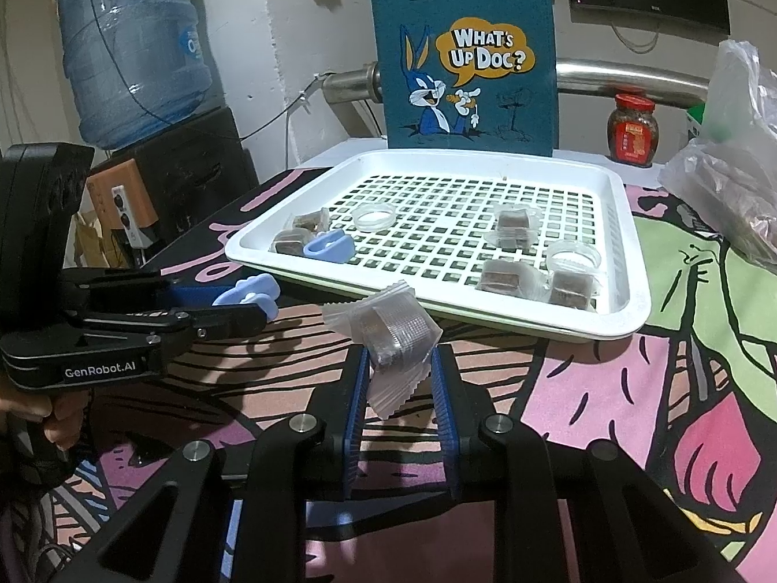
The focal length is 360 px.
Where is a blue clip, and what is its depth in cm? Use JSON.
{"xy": [335, 247], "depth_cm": 26.4}
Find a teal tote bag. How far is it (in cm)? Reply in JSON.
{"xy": [463, 41], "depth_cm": 42.7}
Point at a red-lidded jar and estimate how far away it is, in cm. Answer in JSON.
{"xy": [630, 130], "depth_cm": 40.2}
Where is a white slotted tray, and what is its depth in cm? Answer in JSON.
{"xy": [444, 195], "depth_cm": 36.4}
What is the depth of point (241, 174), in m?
0.606
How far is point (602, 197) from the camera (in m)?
0.316
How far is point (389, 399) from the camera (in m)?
0.124
